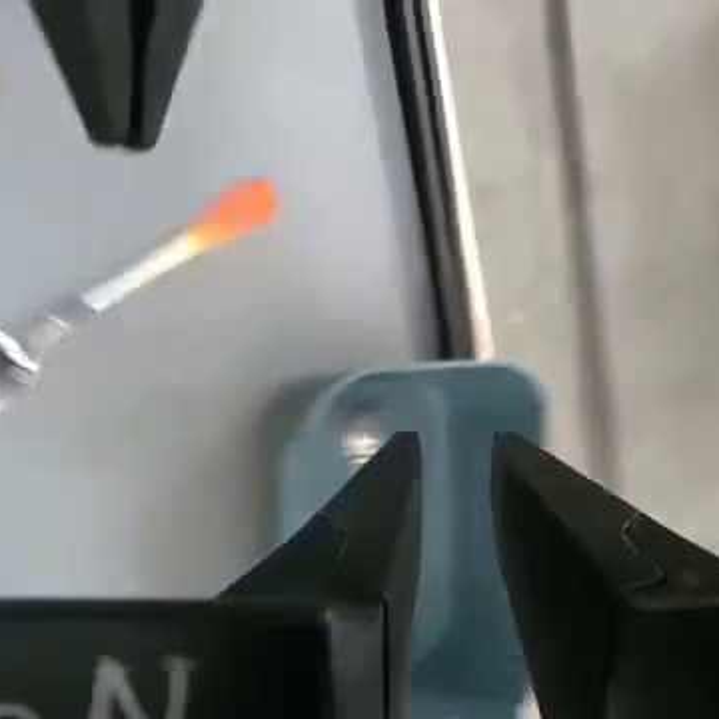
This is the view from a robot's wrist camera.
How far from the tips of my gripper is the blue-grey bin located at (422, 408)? 30.1 centimeters
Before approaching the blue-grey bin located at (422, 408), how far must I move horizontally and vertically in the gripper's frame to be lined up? left: 0.2 centimeters / down: 12.0 centimeters
